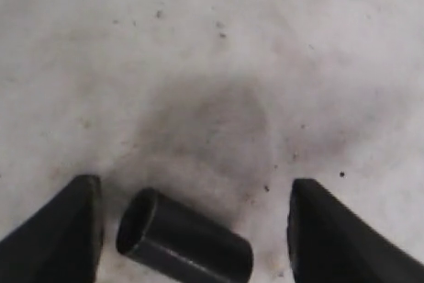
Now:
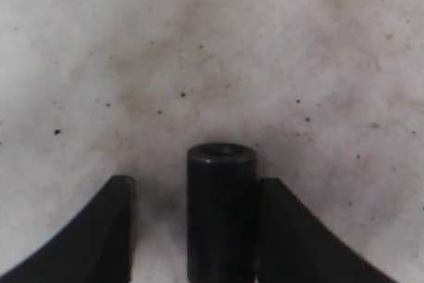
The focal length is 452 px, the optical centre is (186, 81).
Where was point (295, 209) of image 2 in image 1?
on the gripper
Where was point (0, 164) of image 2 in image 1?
out of view
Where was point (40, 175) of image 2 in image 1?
out of view
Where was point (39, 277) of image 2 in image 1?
on the gripper
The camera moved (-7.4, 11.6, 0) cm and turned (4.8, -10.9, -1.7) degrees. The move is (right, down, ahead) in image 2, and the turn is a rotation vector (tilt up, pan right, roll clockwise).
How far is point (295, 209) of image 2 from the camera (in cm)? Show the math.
Match in image 1: it moves with the camera, so can't triangulate
Estimated depth ≈ 9.7 cm
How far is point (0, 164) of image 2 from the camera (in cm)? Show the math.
Match in image 1: out of view, so can't triangulate
Estimated depth ≈ 11.9 cm
